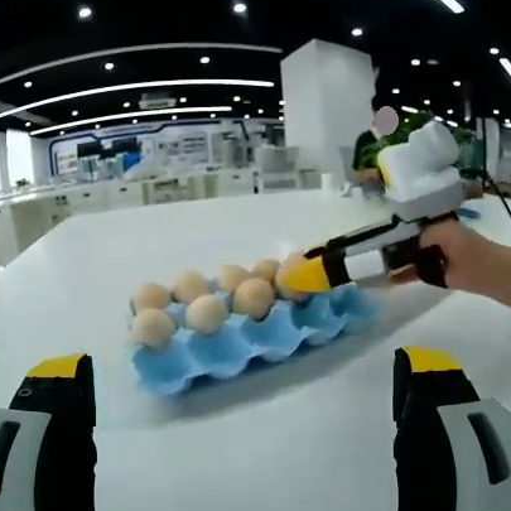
Side to side, the width of the tan egg at pixel (x=207, y=312) is about 1.3 inches.
The tan egg at pixel (x=207, y=312) has a depth from the camera of 9.0 inches.
Measured point to point, the tan egg at pixel (x=207, y=312) and the smooth brown egg at pixel (x=154, y=326) are 1.9 inches apart.
Seen from the camera, the smooth brown egg at pixel (x=154, y=326) lies at a depth of 8.3 inches.
In this image, the depth of the blue moulded-pulp egg tray at pixel (x=196, y=356) is roughly 7.8 inches.
